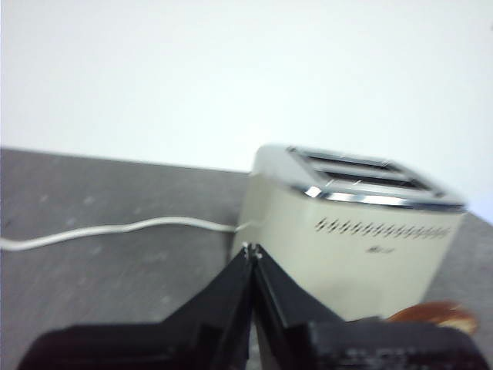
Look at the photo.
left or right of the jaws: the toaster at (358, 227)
I'm going with right.
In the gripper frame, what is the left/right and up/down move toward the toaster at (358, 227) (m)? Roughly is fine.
The gripper should go 0.11 metres to the right and 0.09 metres down.
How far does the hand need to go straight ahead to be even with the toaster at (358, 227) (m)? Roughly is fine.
I'd say 0.20 metres.
